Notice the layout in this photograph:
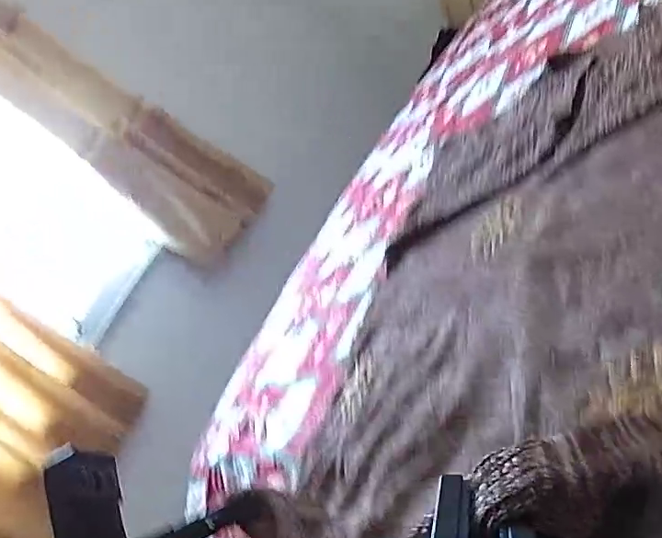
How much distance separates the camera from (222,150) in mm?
1988

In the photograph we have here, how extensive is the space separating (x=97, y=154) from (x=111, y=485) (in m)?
1.568

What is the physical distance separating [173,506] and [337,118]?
158.4 cm

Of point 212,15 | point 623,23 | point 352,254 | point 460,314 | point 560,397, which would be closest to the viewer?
point 560,397

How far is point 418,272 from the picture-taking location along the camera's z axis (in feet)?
1.547

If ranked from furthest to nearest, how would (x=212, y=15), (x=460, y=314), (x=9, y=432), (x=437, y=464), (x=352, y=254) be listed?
(x=212, y=15) → (x=9, y=432) → (x=352, y=254) → (x=460, y=314) → (x=437, y=464)

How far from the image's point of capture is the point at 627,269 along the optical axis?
231mm

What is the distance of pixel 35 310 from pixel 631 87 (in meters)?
1.797

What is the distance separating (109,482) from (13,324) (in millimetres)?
1369

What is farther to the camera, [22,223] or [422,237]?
[22,223]

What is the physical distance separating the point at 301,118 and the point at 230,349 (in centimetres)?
95.5

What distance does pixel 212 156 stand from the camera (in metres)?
1.934

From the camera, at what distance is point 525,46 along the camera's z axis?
698mm

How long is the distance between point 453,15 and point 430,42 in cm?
20.4

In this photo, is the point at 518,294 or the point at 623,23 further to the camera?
the point at 623,23

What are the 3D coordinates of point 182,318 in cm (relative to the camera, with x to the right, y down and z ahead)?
(-49.3, 14.9, 182.2)

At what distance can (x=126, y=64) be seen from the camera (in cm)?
198.0

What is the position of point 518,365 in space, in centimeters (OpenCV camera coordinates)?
(9.2, 4.7, 26.6)

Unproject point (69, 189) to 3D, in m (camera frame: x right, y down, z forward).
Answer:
(-0.941, -0.298, 1.856)

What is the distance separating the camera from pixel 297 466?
459 mm

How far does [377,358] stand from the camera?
0.430 meters

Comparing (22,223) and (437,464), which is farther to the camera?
(22,223)

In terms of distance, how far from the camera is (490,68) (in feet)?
2.520
